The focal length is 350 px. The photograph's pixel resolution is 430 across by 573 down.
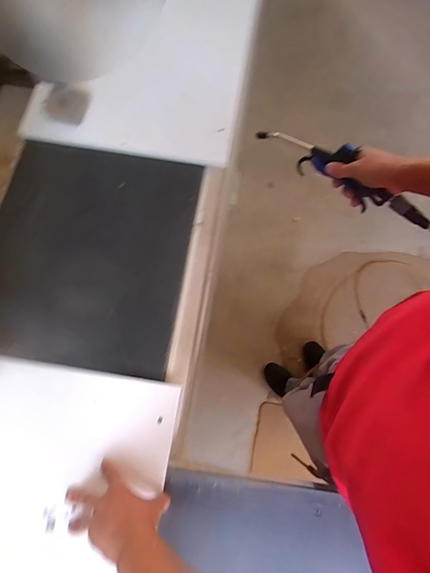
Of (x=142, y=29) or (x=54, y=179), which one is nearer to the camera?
(x=54, y=179)

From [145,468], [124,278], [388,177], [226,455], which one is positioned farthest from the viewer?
[226,455]

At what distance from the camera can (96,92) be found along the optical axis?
1.314 meters

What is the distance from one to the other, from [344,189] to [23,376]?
2.077 feet

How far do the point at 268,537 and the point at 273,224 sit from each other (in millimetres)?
1343

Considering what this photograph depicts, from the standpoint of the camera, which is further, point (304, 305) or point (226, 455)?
point (304, 305)

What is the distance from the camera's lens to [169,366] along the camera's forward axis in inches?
25.82

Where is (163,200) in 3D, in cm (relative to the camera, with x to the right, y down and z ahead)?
(-10.7, -18.0, 73.4)

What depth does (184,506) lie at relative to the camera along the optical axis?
591 mm

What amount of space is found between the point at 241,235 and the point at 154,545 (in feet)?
4.576

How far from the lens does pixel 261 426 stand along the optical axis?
4.600ft

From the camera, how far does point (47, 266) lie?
64.6cm

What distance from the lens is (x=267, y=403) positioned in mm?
1435

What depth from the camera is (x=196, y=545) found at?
57.6 cm

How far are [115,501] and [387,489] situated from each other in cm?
36.0

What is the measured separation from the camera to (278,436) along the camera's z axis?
1.390 metres

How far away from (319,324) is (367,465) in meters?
1.214

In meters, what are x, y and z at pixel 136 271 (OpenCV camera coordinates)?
(-0.155, -0.031, 0.707)

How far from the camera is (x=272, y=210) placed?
1685mm

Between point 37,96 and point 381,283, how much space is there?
144.9cm

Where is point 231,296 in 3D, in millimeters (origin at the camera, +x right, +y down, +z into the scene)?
(81, 47, 1734)

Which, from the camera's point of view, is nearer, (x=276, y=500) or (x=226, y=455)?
(x=276, y=500)

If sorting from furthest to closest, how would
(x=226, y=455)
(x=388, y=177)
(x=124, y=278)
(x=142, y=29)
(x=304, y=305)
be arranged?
(x=304, y=305), (x=226, y=455), (x=142, y=29), (x=124, y=278), (x=388, y=177)
